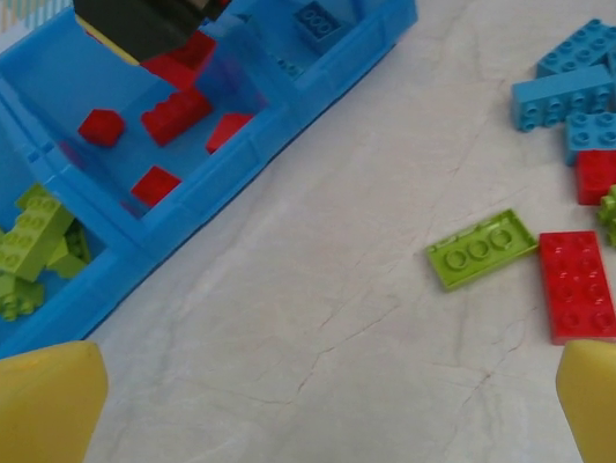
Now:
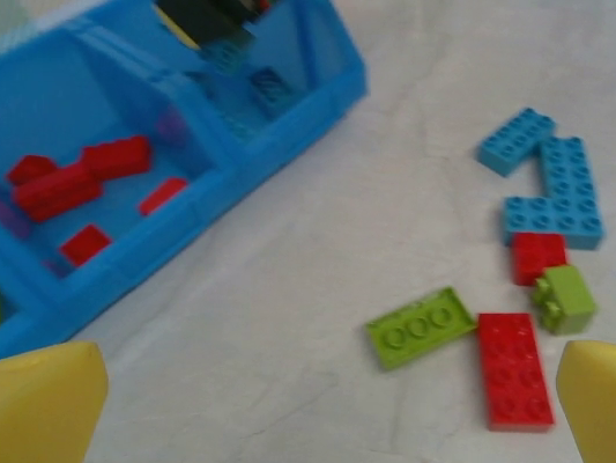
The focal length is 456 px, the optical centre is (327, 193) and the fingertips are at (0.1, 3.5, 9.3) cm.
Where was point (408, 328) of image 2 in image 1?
[468, 251]
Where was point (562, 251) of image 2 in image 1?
out of view
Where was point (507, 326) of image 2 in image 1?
[571, 245]
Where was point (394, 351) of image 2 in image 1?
[455, 273]
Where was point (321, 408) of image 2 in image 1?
[386, 327]
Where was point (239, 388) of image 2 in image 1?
[308, 311]
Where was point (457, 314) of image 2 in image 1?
[517, 235]
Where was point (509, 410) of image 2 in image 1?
[572, 324]
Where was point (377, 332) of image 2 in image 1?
[437, 256]
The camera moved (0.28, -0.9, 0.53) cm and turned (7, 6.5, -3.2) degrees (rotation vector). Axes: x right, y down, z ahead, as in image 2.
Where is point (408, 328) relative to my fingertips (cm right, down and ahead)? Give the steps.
Match in image 1: (468, 251)
Lens distortion: small, but the point shifts too little to triangulate reliably
Estimated depth ≈ 29.2 cm
Right of the camera = (x - centre x) × depth / focal length = (408 - 327) × 29.2 / 456 = 5.2 cm
Down from the camera = (y - centre y) × depth / focal length = (328 - 193) × 29.2 / 456 = 8.6 cm
Offset = (right, down, depth) - fingertips = (5.2, 8.6, 29.2) - (0.1, 3.5, 9.3) = (5.1, 5.1, 19.9) cm
Would the fingertips close on that exact spot? no
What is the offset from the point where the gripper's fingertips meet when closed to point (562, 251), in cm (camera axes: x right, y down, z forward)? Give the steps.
Match in image 1: out of view, so can't triangulate
Estimated depth ≈ 29.9 cm
Right of the camera ≈ 15.6 cm
Down from the camera ≈ 3.8 cm
Offset = (right, down, depth) - fingertips = (15.6, 3.8, 29.9) - (0.1, 3.5, 9.3) = (15.5, 0.3, 20.6) cm
Would the fingertips close on that exact spot? no
